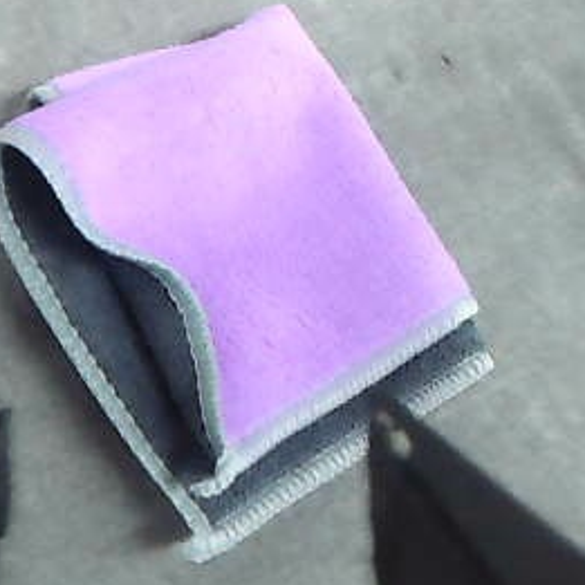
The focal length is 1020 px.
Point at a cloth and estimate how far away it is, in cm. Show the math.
Location: (236, 254)
Opposite edges: (107, 64), (355, 461)
Size in the image = sqrt((355 - 107)^2 + (461 - 64)^2) = 468 px
True size ≈ 13.5 cm
Depth = focal length * true size / size in the image = 1020 * 13.5 / 468 = 29.4 cm
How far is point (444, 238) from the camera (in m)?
0.339
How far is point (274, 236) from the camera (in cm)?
28.5
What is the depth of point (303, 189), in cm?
29.5
